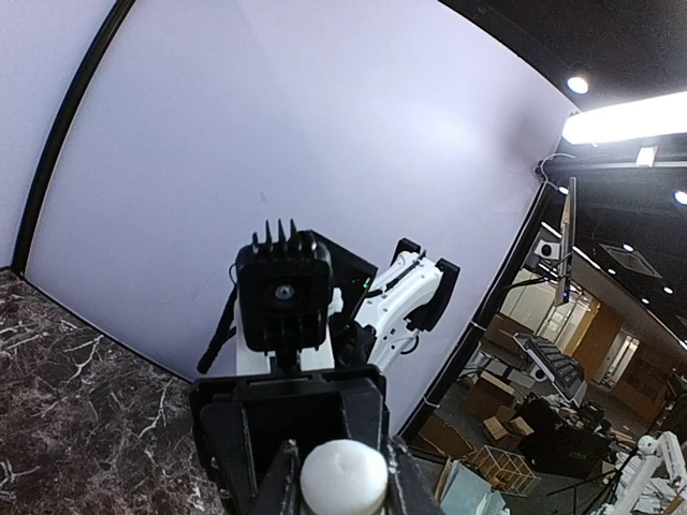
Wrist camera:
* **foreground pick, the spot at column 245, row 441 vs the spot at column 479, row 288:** spot at column 245, row 441
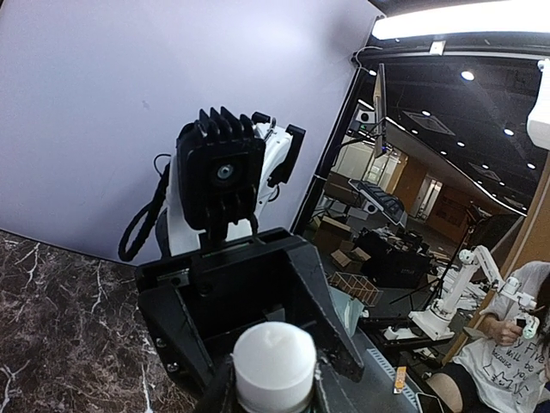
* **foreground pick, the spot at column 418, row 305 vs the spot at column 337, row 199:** spot at column 337, row 199
